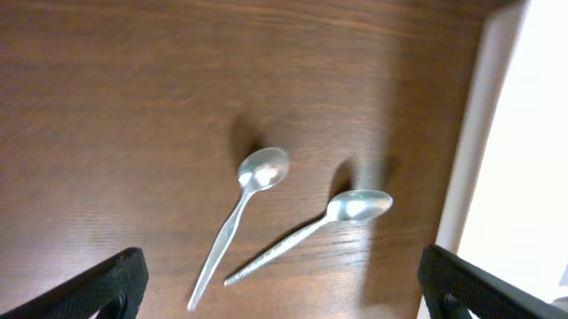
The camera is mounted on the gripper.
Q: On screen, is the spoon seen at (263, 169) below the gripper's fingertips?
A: no
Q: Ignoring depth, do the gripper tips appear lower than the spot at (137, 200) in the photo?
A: yes
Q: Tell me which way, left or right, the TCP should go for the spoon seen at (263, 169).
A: left
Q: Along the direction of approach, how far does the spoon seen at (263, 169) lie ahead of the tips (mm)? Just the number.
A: 80
